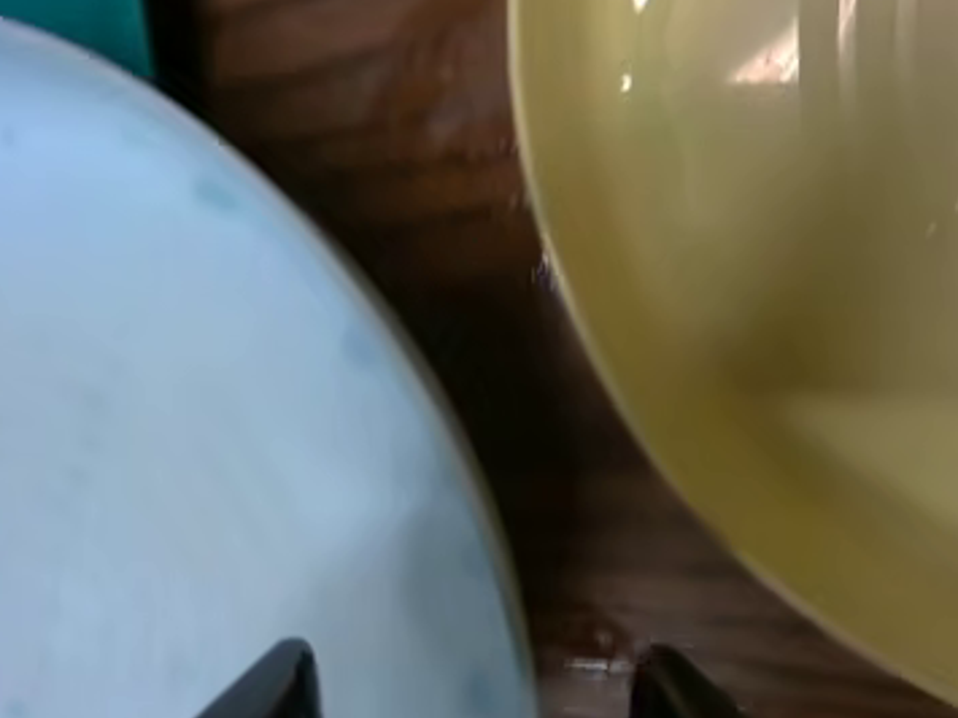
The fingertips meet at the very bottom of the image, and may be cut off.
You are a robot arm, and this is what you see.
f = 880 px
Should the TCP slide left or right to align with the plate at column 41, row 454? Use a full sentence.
To grasp the plate at column 41, row 454, the jaws have to slide left.
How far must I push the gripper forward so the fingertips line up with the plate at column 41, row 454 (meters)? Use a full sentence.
Along where the gripper points, the separation between its tips and the plate at column 41, row 454 is 0.057 m.
